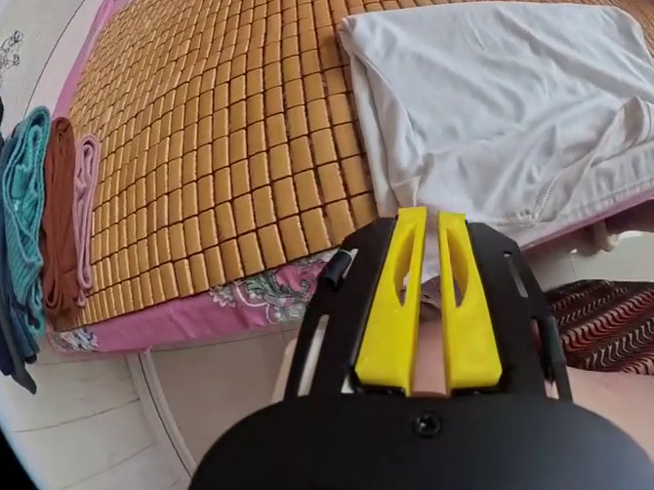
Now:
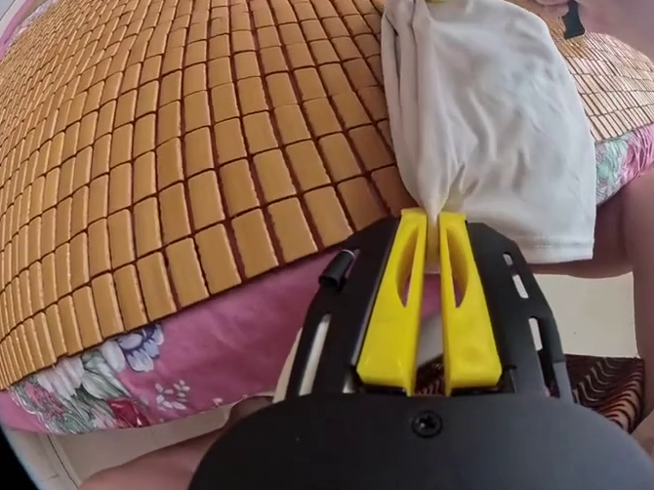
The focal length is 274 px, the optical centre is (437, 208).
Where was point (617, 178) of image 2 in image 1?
out of view
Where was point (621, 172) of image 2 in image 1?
out of view
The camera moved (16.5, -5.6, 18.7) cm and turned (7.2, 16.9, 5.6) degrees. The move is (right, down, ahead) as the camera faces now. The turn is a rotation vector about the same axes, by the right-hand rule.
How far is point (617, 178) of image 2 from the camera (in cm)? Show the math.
Match in image 1: out of view, so can't triangulate
Depth by eye: about 37.0 cm
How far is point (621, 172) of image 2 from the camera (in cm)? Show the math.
Match in image 1: out of view, so can't triangulate
Depth by eye: about 37.8 cm
